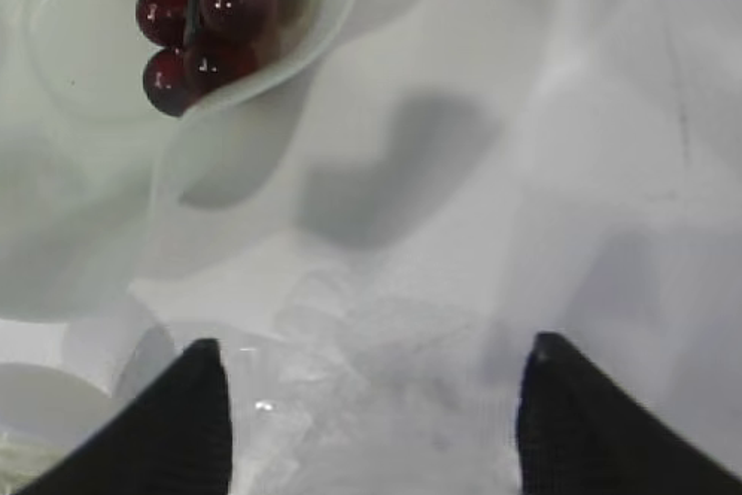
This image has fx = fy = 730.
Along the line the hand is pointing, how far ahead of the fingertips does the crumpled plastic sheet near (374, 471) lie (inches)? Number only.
1.2
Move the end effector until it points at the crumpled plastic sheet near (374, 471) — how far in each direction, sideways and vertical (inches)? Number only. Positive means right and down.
(0.1, 2.2)
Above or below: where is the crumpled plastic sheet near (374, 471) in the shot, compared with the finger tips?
below
